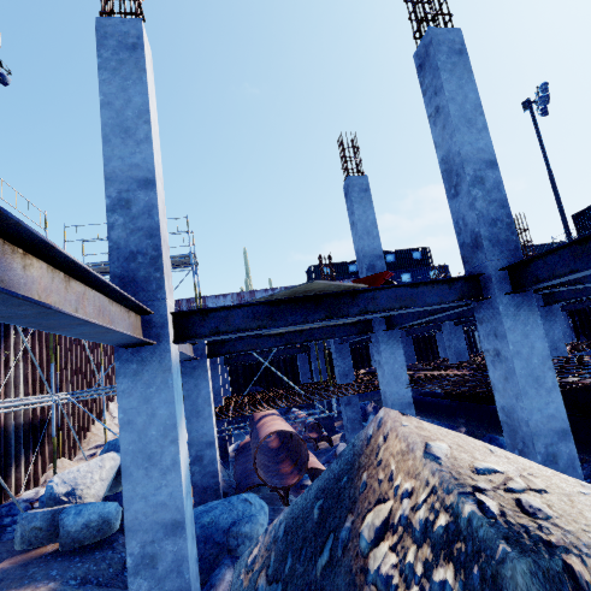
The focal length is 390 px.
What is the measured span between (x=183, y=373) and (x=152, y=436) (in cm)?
506

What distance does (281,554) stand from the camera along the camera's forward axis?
8.17ft

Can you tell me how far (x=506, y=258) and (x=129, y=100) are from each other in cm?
564

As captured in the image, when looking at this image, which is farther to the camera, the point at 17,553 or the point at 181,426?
the point at 17,553

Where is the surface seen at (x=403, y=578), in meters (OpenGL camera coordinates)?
(0.45, -1.17, -1.60)

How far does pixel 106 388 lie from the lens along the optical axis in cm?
1214

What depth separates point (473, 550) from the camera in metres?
1.39

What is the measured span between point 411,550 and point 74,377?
698 inches

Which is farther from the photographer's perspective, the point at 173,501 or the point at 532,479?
the point at 173,501

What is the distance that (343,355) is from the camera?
1500cm

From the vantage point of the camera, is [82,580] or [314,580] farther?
[82,580]

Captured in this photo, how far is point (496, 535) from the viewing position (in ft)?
4.44

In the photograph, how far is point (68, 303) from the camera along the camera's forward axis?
2668mm

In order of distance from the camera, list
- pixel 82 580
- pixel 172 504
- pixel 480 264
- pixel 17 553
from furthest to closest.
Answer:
pixel 17 553 > pixel 82 580 > pixel 480 264 > pixel 172 504

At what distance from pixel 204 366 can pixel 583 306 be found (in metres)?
21.4

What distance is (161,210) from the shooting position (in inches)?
203

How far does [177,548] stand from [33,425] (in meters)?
11.6

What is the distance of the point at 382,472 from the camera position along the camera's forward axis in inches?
80.0

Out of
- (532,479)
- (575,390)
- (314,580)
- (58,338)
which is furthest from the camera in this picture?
(58,338)

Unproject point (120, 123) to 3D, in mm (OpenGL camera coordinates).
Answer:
(-2239, 2232, -5059)

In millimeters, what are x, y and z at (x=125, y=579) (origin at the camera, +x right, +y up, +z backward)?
(-2671, -4507, -6417)

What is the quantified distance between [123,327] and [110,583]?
16.1ft

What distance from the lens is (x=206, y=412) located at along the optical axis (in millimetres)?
9252
